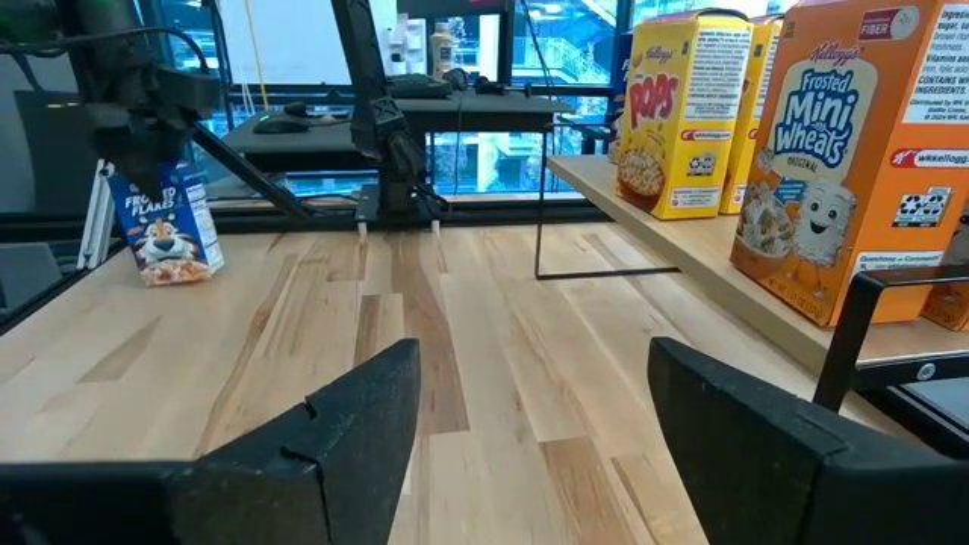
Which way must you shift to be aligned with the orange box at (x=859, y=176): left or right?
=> right
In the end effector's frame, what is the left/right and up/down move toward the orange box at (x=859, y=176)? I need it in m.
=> right 0.124 meters / up 0.026 meters
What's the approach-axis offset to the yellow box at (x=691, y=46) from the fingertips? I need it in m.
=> 0.215 meters
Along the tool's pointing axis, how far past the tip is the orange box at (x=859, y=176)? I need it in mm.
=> 84 millimeters
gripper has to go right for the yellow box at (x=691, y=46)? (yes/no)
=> yes
